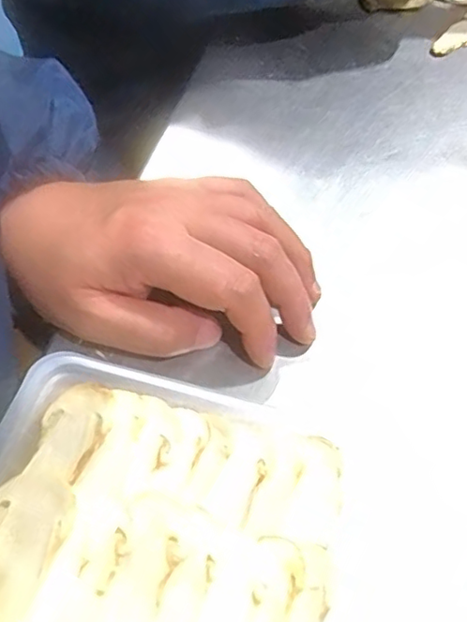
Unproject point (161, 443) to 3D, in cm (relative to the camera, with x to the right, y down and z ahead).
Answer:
(-2.9, 5.3, 24.5)

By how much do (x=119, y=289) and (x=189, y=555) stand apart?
4.42 inches

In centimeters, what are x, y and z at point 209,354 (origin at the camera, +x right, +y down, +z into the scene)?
(-1.1, 2.1, 29.3)

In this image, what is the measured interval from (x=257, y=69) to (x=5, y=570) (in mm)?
333

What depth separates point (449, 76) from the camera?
1.319 ft

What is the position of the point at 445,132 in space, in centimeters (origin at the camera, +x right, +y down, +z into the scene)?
(13.7, -11.6, 37.4)

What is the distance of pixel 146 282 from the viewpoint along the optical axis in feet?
0.856

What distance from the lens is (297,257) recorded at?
11.21 inches

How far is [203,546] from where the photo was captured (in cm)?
21.4

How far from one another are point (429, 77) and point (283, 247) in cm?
21.7

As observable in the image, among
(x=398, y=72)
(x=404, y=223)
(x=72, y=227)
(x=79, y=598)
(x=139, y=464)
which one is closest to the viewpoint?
(x=79, y=598)

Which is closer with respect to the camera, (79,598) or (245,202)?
(79,598)

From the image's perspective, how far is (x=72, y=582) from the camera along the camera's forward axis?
21.6cm

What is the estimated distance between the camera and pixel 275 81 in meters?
0.395

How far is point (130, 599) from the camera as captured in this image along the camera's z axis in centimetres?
21.2

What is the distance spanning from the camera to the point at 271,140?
1.215ft

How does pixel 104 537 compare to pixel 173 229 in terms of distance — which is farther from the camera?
pixel 173 229

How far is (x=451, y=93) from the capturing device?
1.289 ft

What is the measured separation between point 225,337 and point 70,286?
0.076 metres

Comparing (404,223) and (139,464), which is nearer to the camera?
(139,464)

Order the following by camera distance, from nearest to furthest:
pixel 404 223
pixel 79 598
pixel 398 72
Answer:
pixel 79 598 < pixel 404 223 < pixel 398 72

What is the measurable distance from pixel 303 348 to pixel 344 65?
0.752 feet
